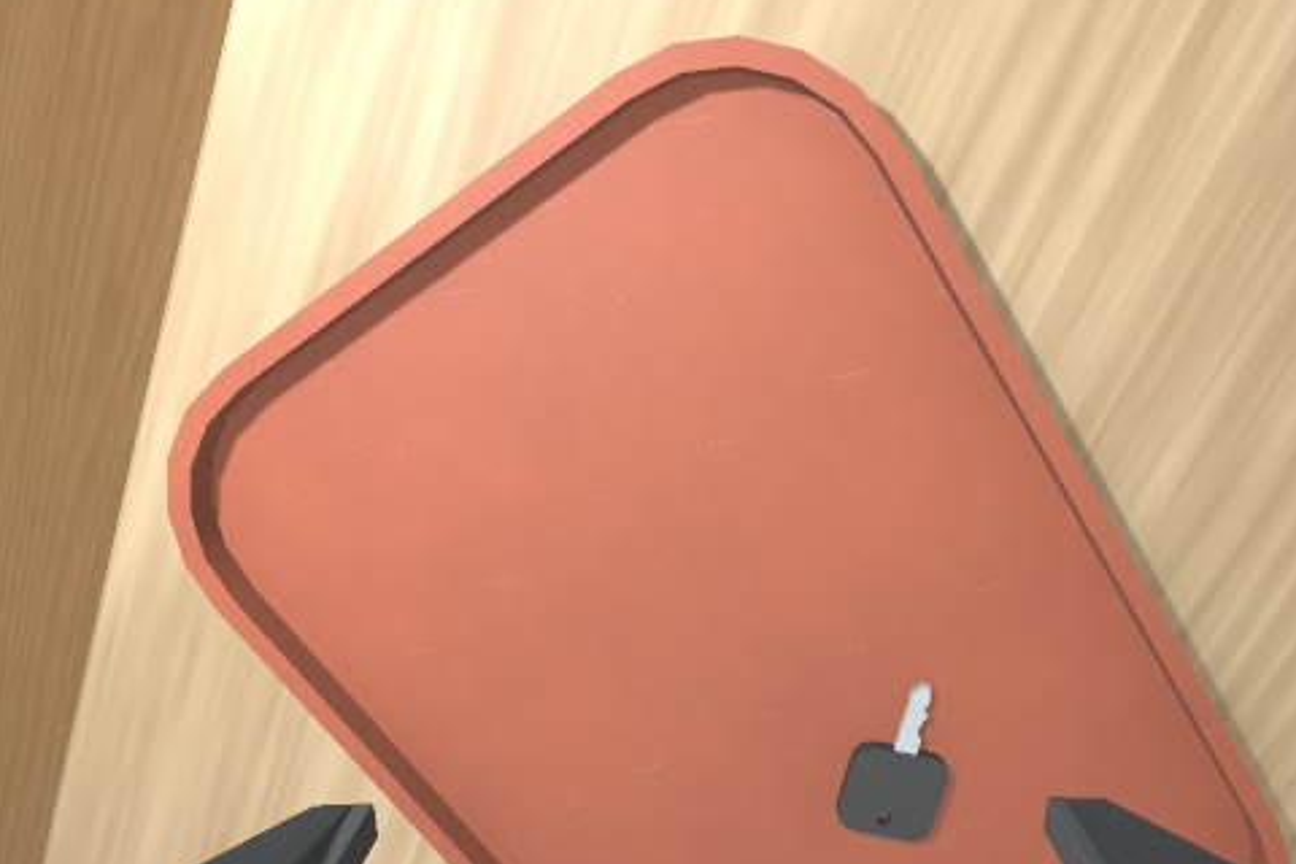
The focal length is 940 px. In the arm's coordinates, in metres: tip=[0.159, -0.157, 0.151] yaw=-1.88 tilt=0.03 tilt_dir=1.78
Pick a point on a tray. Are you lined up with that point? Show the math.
Tray: pixel (716, 595)
Going straight down, the gripper lands at: (728, 522)
Offset right in the picture ~ -0.002 m
Offset up in the picture ~ -0.020 m
Picture right, in the arm's axes = (cos(yaw), sin(yaw)) = (cos(-1.88), sin(-1.88)) = (-0.304, -0.953)
Picture up, in the arm's axes = (-sin(yaw), cos(yaw)) = (0.953, -0.304)
Move = offset right * picture right + offset up * picture up = -0.002 * (-0.304, -0.953) + (-0.020) * (0.953, -0.304) = (-0.018, 0.008) m
Goal = tip + move = (0.159, -0.157) + (-0.018, 0.008) = (0.141, -0.149) m
Distance to move = sqrt((-0.018)**2 + 0.008**2) = 0.01970 m
Lined up (within 0.02 m)? 0.01970 < 0.02, so yes
